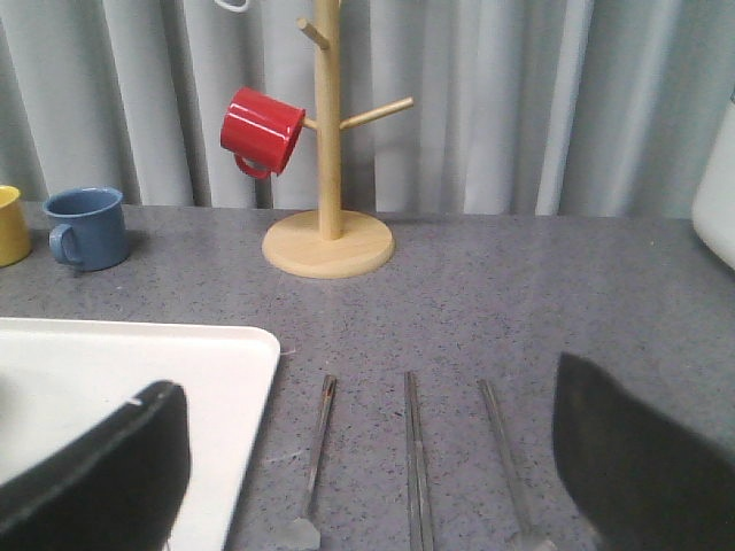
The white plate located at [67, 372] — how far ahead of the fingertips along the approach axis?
Roughly 29.4 centimeters.
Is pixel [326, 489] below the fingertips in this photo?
Yes.
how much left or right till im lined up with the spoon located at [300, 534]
Left: 4.1 centimeters.
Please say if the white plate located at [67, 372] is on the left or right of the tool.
Left.
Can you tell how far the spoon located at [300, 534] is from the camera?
Roughly 32.9 centimeters.
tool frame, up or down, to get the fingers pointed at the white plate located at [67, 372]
Down.
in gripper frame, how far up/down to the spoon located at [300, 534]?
Down: 19.2 centimeters.
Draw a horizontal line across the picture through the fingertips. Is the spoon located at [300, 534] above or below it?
Below.
